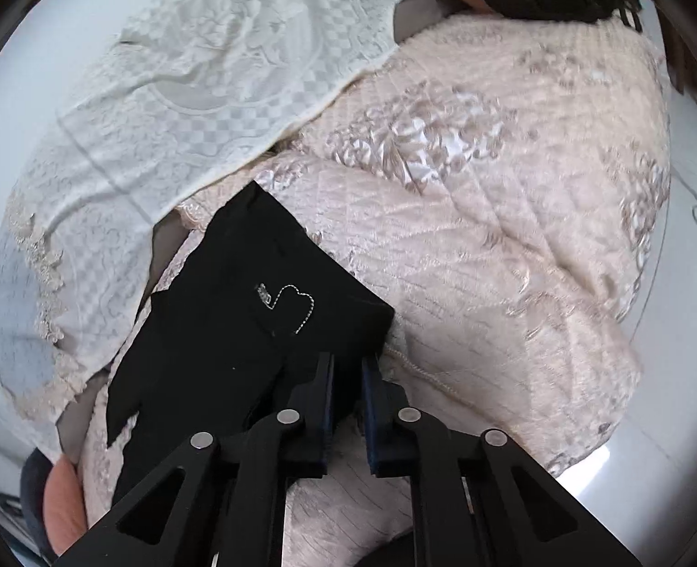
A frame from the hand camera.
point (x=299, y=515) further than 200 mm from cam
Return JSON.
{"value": false}

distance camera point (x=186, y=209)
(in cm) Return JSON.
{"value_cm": 44.3}

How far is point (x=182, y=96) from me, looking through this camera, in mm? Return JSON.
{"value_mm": 396}

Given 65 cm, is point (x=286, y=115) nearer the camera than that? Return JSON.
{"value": true}

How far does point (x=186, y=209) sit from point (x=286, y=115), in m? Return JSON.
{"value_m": 0.262}

